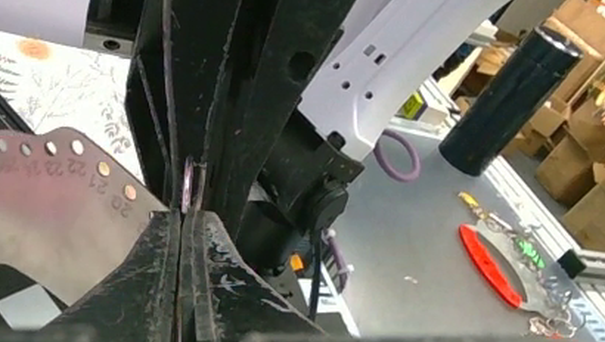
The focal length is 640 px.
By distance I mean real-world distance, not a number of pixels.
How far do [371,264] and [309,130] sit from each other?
0.743 ft

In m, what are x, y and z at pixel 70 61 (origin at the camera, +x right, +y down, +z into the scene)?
(-0.254, -0.120, 0.660)

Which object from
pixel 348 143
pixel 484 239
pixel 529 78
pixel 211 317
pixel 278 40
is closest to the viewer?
pixel 211 317

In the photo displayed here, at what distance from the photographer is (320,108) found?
18.68 inches

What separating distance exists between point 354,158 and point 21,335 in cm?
45.5

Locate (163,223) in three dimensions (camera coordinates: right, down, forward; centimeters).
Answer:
(-2.9, 1.1, 12.7)

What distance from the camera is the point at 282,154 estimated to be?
47.5 centimetres

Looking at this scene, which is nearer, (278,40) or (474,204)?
(278,40)

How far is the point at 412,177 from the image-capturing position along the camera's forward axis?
0.830m

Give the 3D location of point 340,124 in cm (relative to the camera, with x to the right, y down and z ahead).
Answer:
(2.5, -3.4, 46.9)

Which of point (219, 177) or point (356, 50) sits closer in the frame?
point (219, 177)

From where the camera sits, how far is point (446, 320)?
64.7 centimetres

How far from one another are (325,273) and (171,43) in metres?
0.471

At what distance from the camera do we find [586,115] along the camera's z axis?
3358 mm

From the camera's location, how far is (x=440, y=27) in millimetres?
464

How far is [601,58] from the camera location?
3667 millimetres

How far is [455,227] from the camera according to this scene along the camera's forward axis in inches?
31.26

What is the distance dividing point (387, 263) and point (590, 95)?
3.271 meters

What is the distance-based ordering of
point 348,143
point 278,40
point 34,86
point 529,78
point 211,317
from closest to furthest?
point 211,317 → point 278,40 → point 348,143 → point 34,86 → point 529,78

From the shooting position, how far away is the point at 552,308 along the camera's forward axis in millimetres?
757

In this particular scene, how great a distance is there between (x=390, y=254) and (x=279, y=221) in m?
0.203

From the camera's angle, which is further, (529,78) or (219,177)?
(529,78)

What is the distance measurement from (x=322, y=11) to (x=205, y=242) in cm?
7.2
